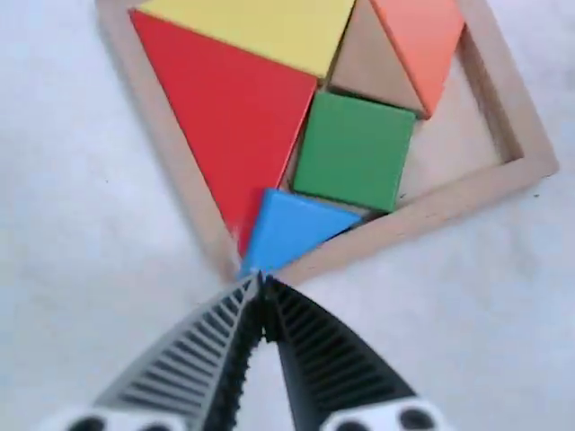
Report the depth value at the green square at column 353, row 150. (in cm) 13.8 cm
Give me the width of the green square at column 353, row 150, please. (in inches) 1.4 in
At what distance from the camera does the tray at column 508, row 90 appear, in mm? 137 mm
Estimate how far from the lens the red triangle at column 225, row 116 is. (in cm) 13.9 cm
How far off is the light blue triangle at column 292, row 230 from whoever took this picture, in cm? 14.0 cm
